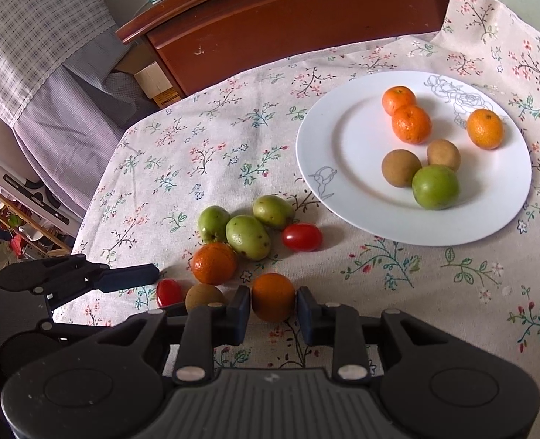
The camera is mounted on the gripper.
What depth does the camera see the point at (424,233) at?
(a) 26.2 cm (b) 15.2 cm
(b) 15.2 cm
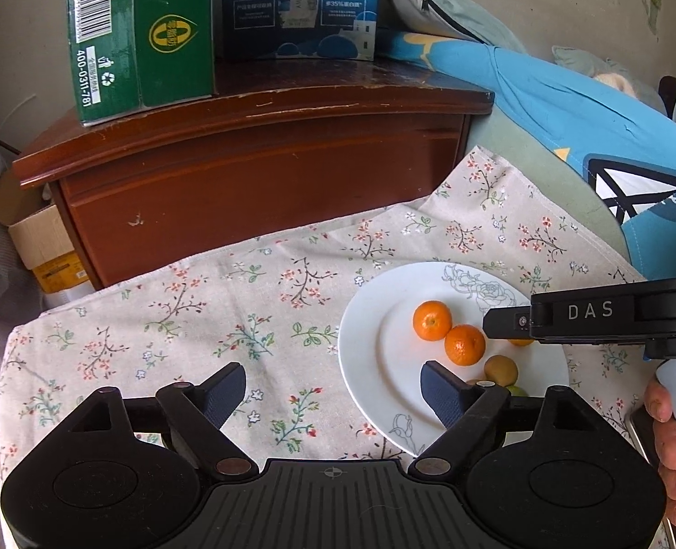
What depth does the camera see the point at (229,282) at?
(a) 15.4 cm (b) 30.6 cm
(b) 30.6 cm
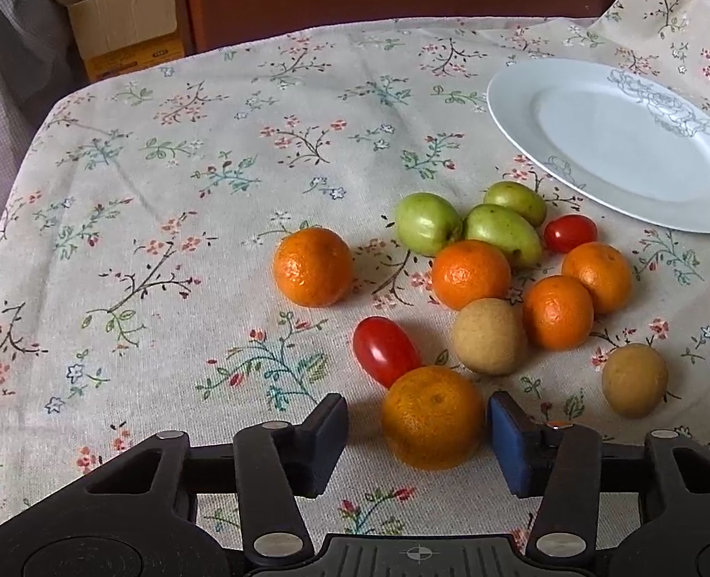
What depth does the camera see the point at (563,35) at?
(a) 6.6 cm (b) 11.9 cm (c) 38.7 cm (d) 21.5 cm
(c) 38.7 cm
